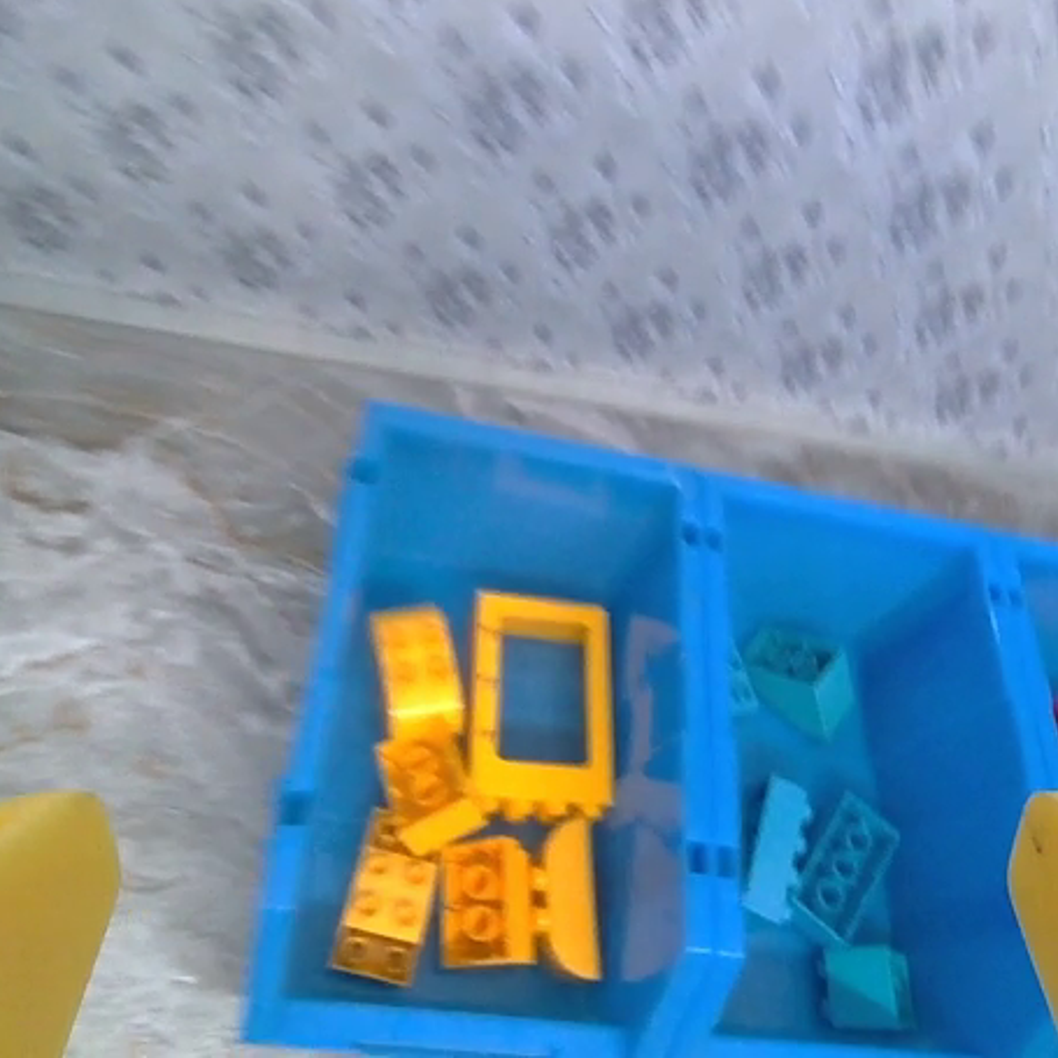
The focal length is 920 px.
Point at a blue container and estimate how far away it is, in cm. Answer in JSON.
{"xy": [456, 510], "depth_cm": 43.2}
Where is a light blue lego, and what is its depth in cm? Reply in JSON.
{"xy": [787, 808], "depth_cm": 42.7}
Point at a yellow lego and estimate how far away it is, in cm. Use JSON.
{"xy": [524, 789], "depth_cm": 39.9}
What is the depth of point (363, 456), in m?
0.377
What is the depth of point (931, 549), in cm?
43.8
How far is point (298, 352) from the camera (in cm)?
53.8
